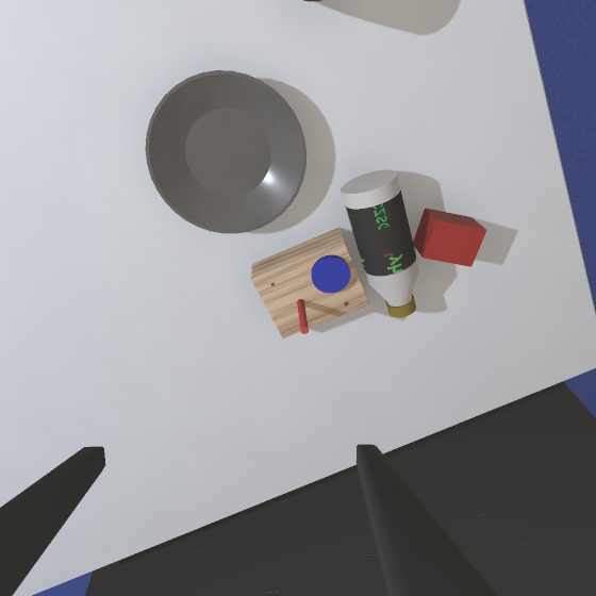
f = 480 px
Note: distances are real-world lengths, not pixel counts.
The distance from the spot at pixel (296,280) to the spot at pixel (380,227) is 9.9 cm.
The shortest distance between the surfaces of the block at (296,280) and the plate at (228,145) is 4.1 cm.
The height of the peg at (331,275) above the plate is 0.7 cm.
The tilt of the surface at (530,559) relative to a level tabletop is 90 deg.
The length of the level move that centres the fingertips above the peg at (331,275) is 12.2 cm.
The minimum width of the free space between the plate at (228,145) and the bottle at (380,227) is 3.7 cm.
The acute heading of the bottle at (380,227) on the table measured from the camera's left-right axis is 71 deg.
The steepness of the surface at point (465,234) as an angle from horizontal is 0 deg.
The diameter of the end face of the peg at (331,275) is 3.9 cm.
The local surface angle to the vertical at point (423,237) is 0 deg.
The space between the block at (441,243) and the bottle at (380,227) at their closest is 0.4 cm.
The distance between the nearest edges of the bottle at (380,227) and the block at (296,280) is 0.7 cm.
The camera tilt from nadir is 28 deg.
